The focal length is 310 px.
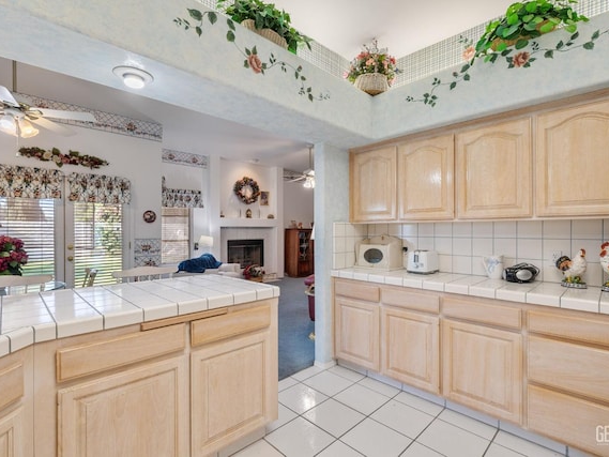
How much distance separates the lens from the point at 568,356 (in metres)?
1.64

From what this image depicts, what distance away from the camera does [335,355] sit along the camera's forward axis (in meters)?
2.71

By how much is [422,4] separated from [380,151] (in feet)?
3.41

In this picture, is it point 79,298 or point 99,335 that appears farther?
point 79,298

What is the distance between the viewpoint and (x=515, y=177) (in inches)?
78.8

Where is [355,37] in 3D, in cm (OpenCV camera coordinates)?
(42, -156, 254)

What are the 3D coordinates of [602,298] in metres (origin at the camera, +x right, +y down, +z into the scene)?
(1.53, 0.36, 1.64)

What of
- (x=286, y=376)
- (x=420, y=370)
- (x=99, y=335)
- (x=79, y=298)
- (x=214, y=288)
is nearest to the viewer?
(x=99, y=335)

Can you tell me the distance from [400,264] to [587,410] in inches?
56.7

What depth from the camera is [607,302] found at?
1.55 meters

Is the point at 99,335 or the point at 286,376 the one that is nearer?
the point at 99,335

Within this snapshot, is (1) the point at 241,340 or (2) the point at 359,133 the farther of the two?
(2) the point at 359,133

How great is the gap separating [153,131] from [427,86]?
13.6 ft

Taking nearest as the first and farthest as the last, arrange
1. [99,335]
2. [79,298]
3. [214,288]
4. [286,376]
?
[99,335] < [79,298] < [214,288] < [286,376]

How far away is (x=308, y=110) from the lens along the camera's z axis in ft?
6.59

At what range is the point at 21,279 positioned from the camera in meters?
2.10

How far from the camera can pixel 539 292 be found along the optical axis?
1.77m

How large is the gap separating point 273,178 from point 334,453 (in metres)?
6.36

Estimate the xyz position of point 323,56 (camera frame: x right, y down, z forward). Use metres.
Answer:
(0.15, -1.37, 2.46)

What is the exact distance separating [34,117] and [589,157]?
4.04 metres

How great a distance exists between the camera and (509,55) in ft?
6.13

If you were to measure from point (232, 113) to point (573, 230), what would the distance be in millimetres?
2350

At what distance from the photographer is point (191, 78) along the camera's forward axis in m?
1.50
